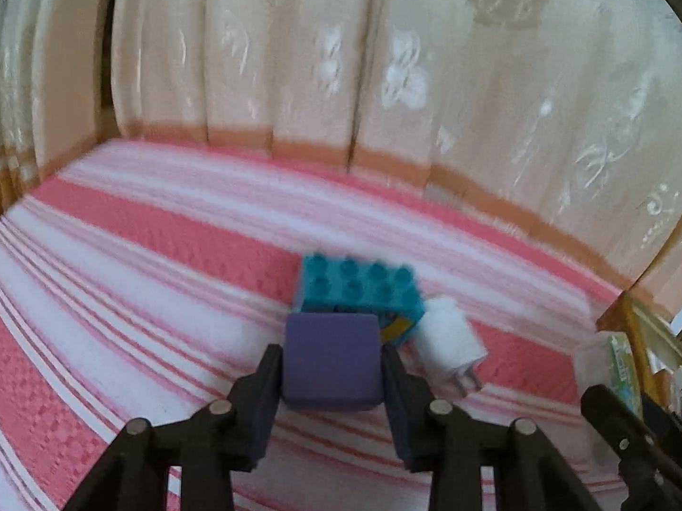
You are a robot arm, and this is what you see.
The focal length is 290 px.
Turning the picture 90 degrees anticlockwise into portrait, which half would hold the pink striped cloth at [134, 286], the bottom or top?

Bottom

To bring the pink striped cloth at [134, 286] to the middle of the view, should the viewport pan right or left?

Left

